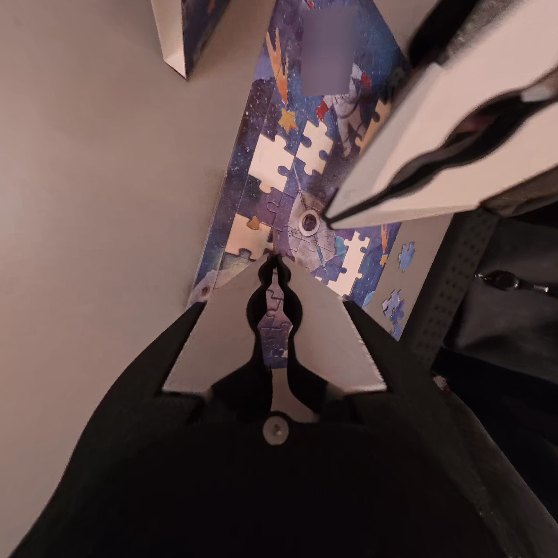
From where this photo was taken, how far away is the surface at x=233, y=374, in millimetres? Just the number. Answer: 67
Say how far the surface at x=233, y=374 is from the space-themed jigsaw puzzle at x=284, y=193. (in millimetres) Just the number. Answer: 145
The surface at x=517, y=109 further away than the surface at x=43, y=429? Write 1 for yes and 0 for no. Answer: 0
Between the surface at x=30, y=336 and the space-themed jigsaw puzzle at x=284, y=193, what's closest to the camera? Answer: surface at x=30, y=336
I'd like to know how much farther the surface at x=462, y=407 is than the surface at x=168, y=60 from where the camera is. (in millimetres) Just the number. Answer: 299
Estimate how far from the lens the surface at x=221, y=25 is. (in millimetres) Just the number. Answer: 127
